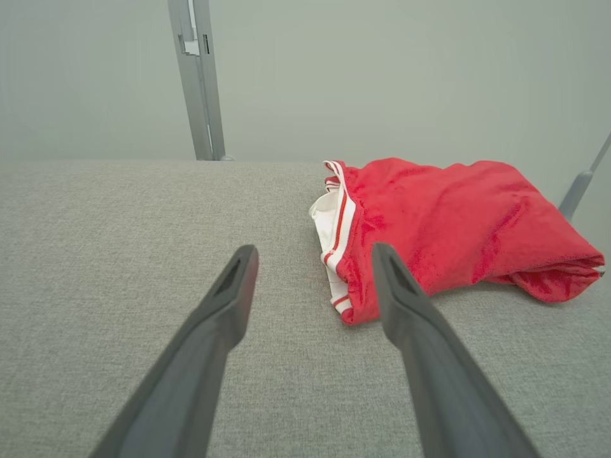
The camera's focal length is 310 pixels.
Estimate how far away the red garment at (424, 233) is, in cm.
26.9
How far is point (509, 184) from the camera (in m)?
0.282
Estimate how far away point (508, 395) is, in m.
0.198
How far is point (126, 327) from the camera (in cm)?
21.8
